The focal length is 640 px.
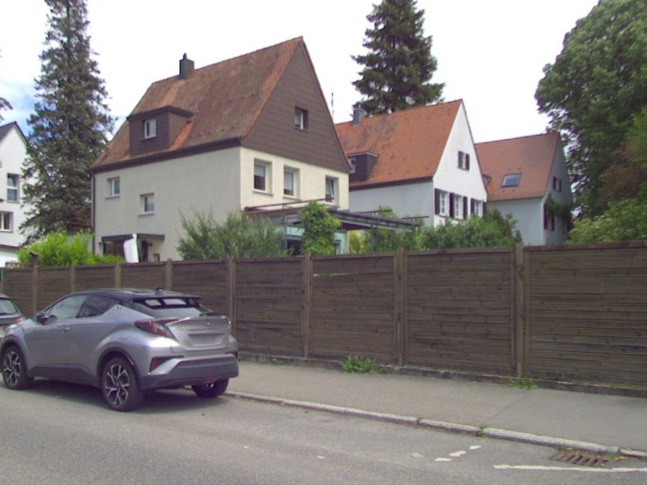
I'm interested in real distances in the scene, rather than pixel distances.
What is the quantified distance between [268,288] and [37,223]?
26.1 m

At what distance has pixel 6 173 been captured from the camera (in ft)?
132

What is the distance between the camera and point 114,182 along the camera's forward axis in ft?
94.0

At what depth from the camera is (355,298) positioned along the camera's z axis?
11.0m

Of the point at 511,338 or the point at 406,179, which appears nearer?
the point at 511,338

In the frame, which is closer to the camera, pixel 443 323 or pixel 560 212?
pixel 443 323

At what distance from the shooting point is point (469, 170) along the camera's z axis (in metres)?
39.2

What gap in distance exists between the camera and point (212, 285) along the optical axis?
1296cm

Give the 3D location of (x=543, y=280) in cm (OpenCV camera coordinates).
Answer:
(299, 52, 931)

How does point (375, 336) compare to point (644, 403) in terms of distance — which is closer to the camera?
point (644, 403)

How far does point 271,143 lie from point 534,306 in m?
17.6

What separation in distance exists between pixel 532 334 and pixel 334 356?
3.33m

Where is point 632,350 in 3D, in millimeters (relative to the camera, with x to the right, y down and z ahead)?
(3868, 1351, 8631)

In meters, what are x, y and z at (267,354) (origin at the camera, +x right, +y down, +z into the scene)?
(-1.06, 2.05, 12.03)

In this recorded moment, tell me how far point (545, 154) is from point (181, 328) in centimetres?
4471

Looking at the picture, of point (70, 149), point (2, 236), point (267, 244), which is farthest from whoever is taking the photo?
point (2, 236)

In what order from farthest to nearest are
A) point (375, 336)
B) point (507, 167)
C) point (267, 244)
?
point (507, 167), point (267, 244), point (375, 336)

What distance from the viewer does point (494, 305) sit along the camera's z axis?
9672 mm

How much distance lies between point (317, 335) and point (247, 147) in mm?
14227

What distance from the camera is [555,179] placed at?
49418 mm

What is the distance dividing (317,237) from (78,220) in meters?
16.4

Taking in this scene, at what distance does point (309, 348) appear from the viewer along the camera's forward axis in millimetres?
11436

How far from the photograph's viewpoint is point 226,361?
8.24 meters
